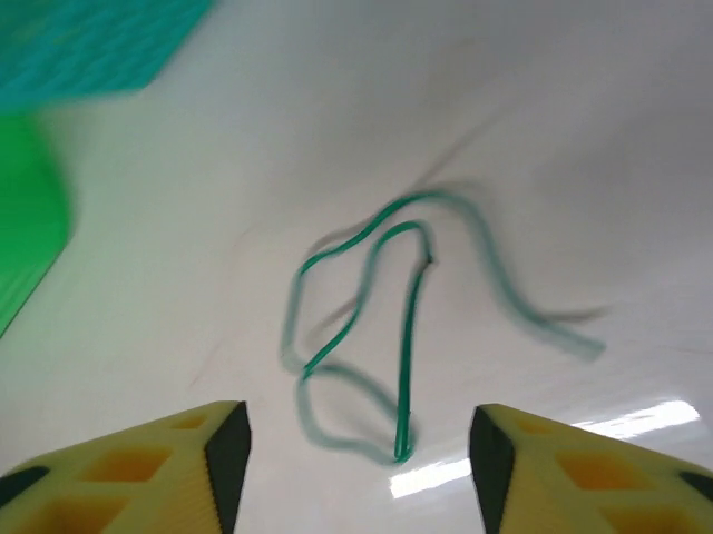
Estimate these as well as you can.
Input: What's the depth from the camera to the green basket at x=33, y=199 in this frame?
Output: 23.3 centimetres
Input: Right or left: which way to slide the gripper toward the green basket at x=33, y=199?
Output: left
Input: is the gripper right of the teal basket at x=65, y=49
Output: yes
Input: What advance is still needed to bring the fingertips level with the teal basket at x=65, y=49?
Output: 9.5 centimetres
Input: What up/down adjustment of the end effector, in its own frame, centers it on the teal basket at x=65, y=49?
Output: up 7.2 centimetres
